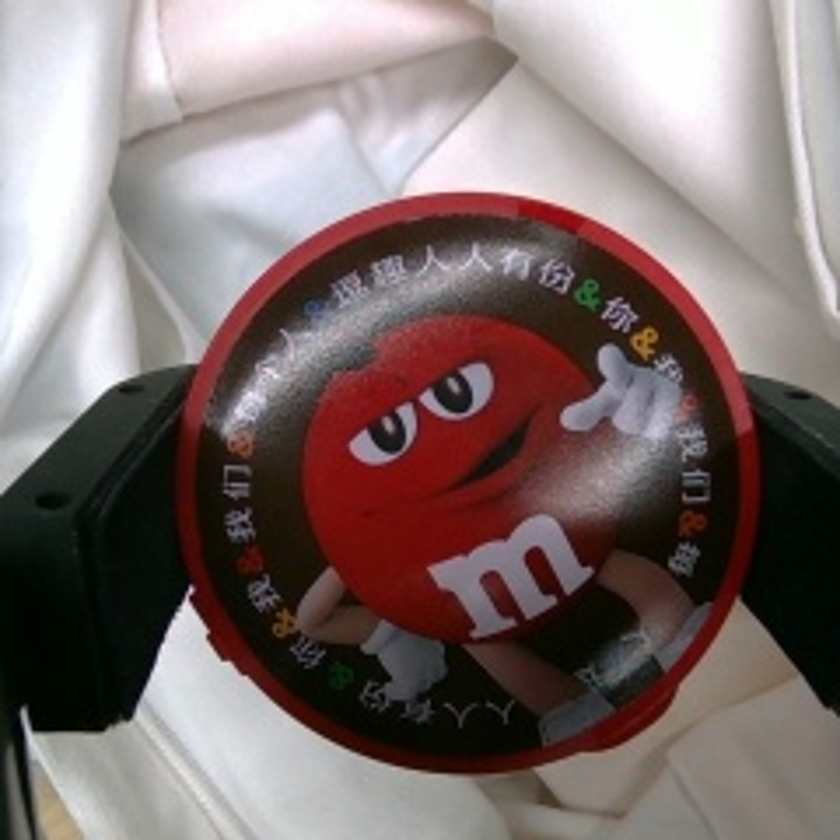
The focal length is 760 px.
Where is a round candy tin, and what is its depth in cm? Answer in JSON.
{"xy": [470, 446], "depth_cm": 7.1}
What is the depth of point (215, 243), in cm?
22.8
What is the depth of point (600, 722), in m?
0.07
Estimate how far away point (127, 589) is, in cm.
7.3
